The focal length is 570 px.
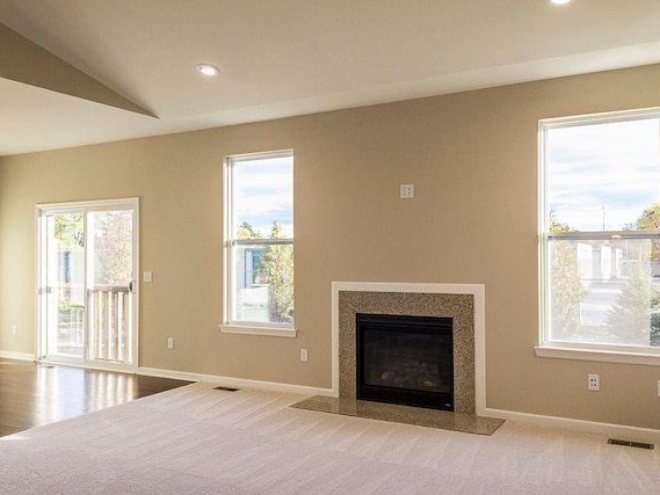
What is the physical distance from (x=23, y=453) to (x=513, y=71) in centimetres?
436

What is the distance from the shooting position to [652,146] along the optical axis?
4.20 metres

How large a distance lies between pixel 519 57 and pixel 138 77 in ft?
10.2

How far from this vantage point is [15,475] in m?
3.41

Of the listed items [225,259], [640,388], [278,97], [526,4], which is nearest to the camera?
[526,4]

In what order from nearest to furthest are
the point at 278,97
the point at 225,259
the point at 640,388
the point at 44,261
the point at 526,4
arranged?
1. the point at 526,4
2. the point at 640,388
3. the point at 278,97
4. the point at 225,259
5. the point at 44,261

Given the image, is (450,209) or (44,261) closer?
(450,209)

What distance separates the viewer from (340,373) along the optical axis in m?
5.28

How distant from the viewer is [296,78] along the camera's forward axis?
467 cm

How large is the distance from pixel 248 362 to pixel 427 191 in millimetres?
2503

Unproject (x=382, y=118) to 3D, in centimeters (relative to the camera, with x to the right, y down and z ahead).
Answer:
(47, -116, 514)

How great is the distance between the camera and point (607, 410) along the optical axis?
4.22m

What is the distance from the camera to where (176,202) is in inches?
248

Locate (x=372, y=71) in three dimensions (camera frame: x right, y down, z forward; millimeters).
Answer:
(332, -1364, 4433)

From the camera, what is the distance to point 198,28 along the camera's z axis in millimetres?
4138

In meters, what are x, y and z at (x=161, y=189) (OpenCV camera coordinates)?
(-1.88, -0.65, 6.40)

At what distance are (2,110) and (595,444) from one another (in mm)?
5640

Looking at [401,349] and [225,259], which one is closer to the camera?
[401,349]

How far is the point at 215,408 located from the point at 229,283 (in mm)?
1477

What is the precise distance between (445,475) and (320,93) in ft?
10.3

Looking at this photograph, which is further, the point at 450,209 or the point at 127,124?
the point at 127,124

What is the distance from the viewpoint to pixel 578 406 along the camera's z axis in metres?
4.32

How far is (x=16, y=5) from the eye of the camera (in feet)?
13.4
